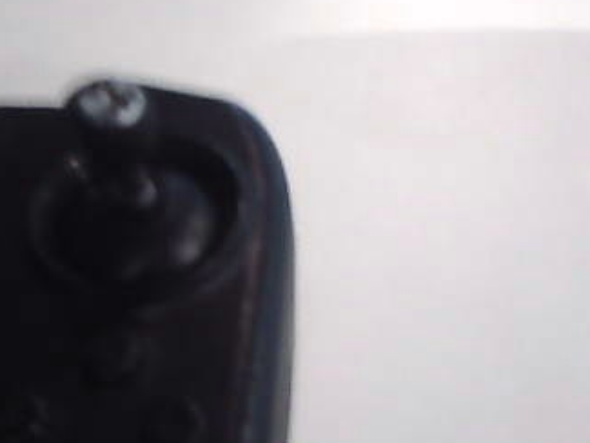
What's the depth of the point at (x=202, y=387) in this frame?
Maybe 0.092 meters.

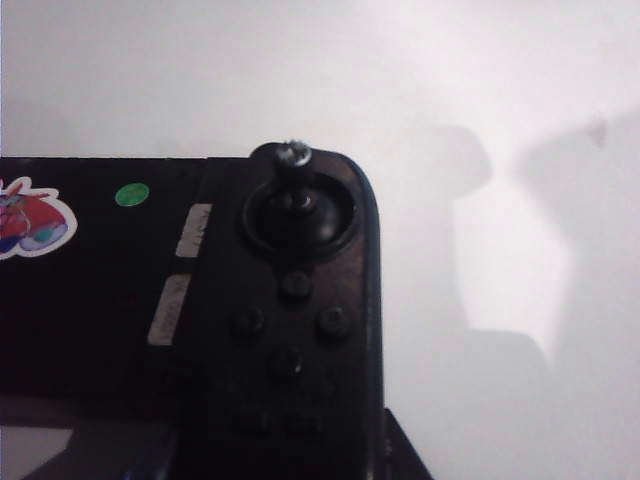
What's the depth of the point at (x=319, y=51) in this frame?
Maybe 0.217 meters.

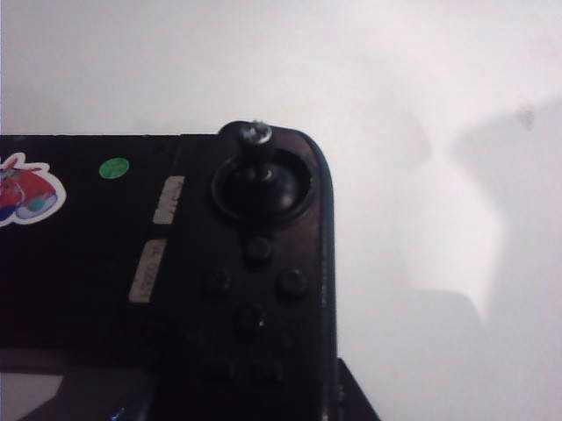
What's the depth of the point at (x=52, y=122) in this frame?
Maybe 0.191 meters.

